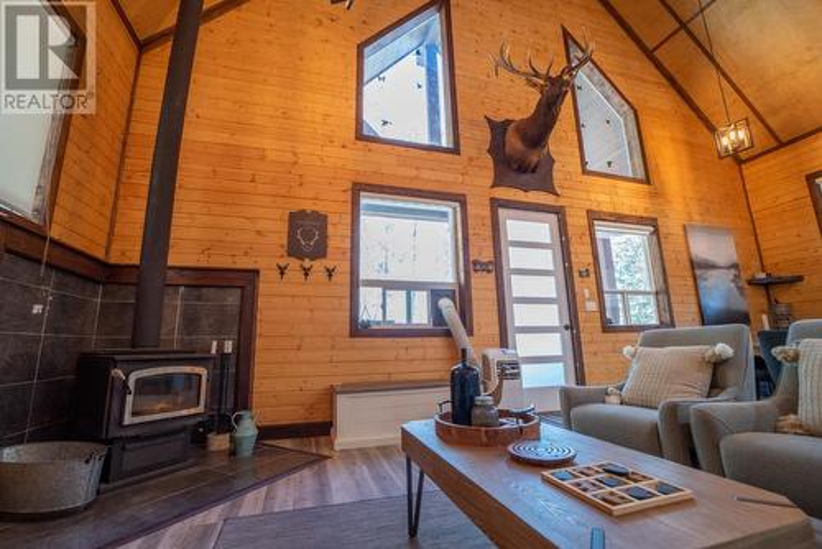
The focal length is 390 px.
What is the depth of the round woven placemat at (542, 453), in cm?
122.9
